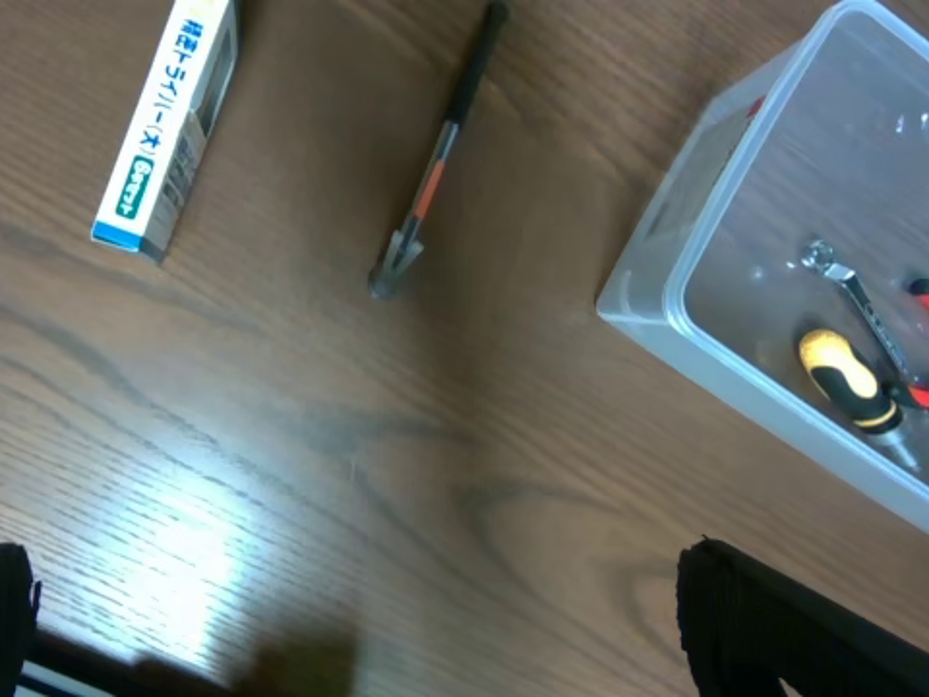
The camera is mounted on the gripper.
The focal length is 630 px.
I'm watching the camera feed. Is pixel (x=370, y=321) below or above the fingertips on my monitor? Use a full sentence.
In the photo, pixel (x=370, y=321) is above the fingertips.
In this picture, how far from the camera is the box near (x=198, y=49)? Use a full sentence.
In camera coordinates, the box near (x=198, y=49) has a depth of 27.5 cm.
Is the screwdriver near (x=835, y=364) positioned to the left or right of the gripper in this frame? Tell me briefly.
The screwdriver near (x=835, y=364) lies to the gripper's right.
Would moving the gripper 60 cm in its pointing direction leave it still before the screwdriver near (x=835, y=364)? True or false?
False
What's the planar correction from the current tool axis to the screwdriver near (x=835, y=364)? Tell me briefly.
Shift 28.4 cm to the right and 10.4 cm down.
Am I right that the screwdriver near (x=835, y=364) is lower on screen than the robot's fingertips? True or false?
False.
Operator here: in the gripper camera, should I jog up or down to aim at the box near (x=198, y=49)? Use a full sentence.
In the camera picture, the jaws need to travel toward the box near (x=198, y=49) by going up.
